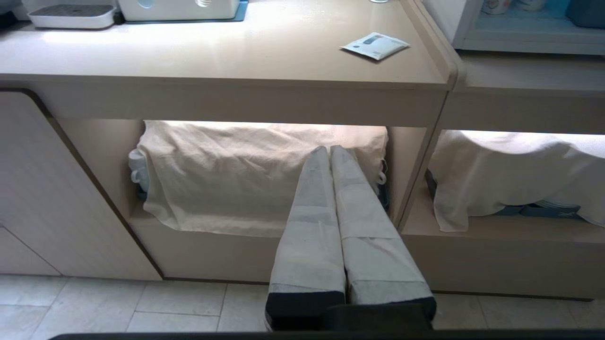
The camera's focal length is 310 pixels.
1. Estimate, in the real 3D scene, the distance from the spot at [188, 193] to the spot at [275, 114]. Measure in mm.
Close to 472 millimeters.
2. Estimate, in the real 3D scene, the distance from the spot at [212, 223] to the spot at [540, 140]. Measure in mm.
Close to 958 millimeters.
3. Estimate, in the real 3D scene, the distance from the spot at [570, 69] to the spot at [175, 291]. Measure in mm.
Close to 1359 millimeters.
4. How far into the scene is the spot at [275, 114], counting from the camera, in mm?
The spot at [275, 114] sits about 625 millimeters away.
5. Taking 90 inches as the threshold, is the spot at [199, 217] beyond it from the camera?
No.
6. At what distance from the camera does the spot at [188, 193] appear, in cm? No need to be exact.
Depth: 95 centimeters.
